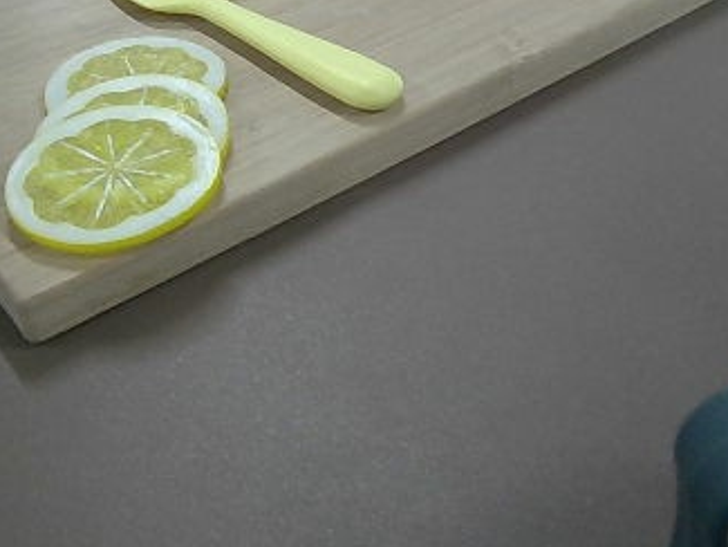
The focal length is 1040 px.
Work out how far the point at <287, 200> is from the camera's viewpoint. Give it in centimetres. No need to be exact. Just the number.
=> 31
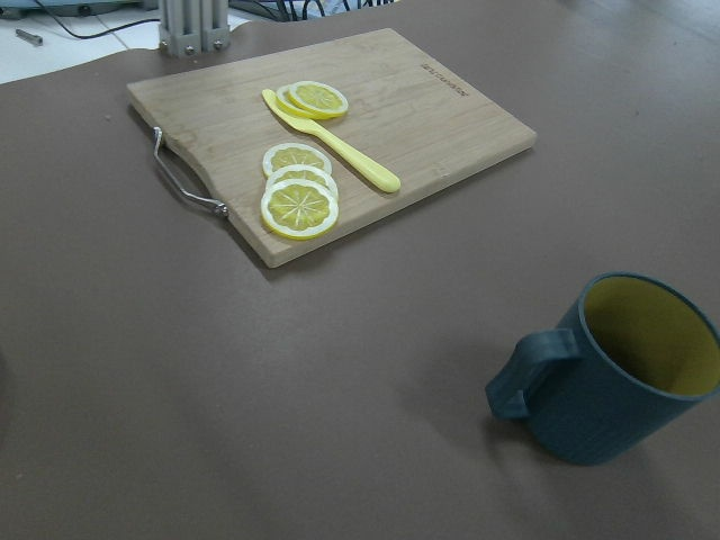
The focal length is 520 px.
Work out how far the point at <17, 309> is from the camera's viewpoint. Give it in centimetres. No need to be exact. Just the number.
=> 33
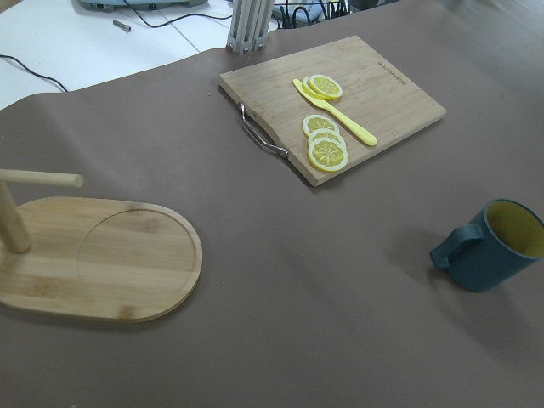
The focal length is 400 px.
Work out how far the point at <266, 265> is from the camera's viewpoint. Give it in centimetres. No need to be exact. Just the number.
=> 46
